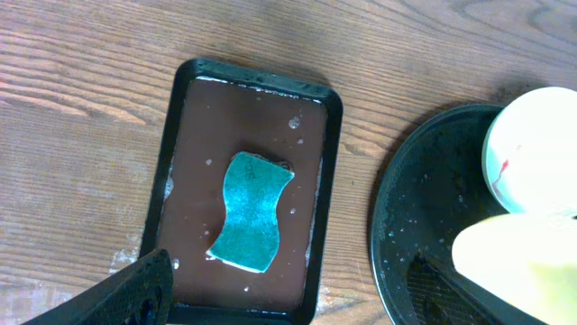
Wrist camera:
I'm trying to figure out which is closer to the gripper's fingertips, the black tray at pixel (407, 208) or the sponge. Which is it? the sponge
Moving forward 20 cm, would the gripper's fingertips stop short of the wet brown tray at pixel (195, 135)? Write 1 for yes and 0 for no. 1
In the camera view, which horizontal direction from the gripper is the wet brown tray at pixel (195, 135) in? left
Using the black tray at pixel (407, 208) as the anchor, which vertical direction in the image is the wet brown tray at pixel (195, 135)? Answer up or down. up
